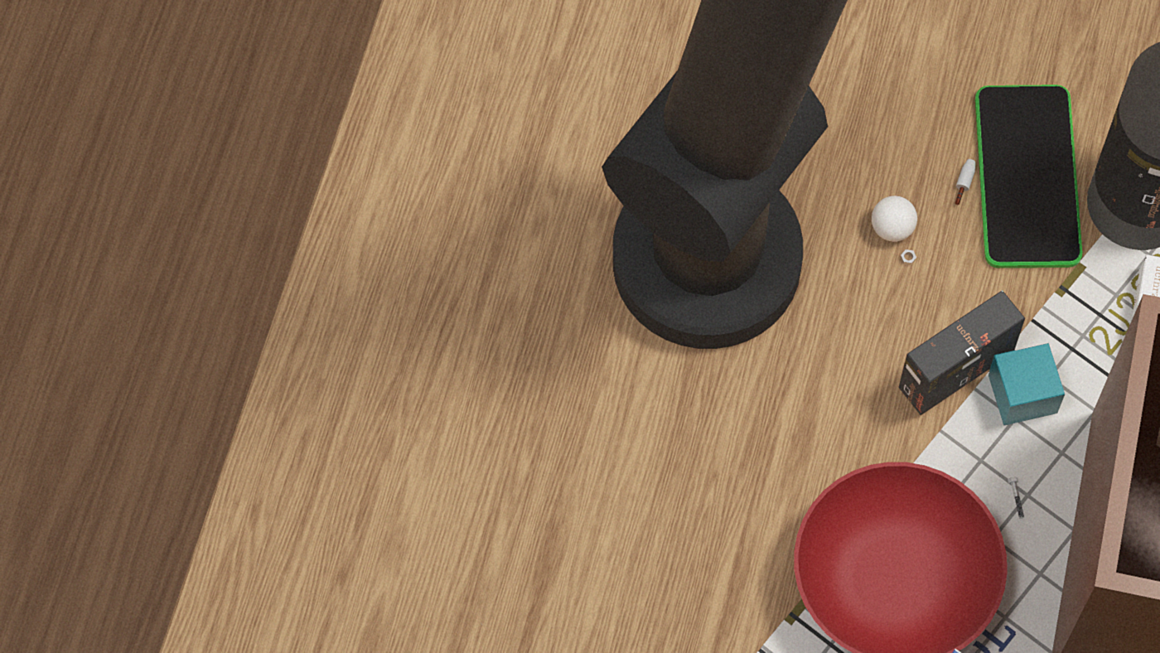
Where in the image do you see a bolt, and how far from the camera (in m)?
(1017, 495), 2.100 m

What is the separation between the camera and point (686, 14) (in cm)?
225.2

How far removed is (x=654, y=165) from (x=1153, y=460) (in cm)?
44.5

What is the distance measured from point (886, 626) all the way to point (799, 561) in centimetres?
7.9

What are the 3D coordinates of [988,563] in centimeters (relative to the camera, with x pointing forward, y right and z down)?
(206.1, 28.1, 16.3)

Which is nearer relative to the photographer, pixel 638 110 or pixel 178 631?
pixel 178 631

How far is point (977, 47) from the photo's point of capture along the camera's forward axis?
7.347 ft

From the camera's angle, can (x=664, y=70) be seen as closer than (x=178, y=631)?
No

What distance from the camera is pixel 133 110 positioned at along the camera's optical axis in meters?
3.263

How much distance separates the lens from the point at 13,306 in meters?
3.178

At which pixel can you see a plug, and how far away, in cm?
(965,179), 218.8 cm

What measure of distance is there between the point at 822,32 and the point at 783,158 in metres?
0.244

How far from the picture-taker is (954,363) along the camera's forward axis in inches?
81.53

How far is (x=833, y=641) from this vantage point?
6.782 ft

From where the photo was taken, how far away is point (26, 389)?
10.310ft

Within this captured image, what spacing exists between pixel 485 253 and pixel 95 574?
1029mm

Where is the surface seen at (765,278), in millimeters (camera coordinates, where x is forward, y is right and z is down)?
(2134, 132, -34)

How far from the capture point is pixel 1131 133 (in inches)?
80.09
